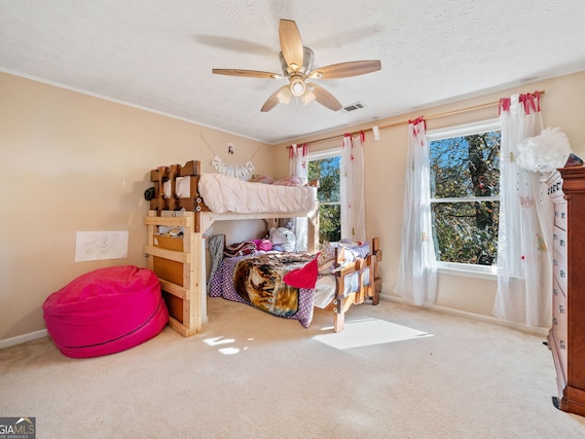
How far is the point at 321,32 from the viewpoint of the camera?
171cm

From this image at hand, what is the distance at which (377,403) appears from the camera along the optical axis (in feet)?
4.88

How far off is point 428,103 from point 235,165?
9.14 ft

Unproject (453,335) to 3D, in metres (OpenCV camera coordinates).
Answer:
(1.50, 1.08, 2.28)

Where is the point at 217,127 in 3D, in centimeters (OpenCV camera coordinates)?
(-111, -136, 374)

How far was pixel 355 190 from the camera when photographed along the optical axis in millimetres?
3433

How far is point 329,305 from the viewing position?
8.13ft

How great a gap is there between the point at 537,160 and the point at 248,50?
2532 mm

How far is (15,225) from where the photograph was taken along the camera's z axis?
2284mm

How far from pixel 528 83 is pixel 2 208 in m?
4.93

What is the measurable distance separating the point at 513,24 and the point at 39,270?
4271mm

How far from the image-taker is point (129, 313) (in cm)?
215

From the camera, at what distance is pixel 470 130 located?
2713 mm

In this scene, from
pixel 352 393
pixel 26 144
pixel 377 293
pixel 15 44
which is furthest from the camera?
pixel 377 293

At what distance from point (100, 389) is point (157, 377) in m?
0.33

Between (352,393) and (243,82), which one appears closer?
(352,393)

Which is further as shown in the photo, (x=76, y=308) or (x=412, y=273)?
(x=412, y=273)

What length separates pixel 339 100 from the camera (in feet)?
9.13

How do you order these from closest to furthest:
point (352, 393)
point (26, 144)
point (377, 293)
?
1. point (352, 393)
2. point (26, 144)
3. point (377, 293)

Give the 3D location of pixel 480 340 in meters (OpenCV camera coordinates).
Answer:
(1.68, 1.08, 2.17)

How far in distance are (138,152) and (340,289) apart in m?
2.77

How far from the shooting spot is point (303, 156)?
13.4 feet

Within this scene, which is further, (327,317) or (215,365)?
(327,317)
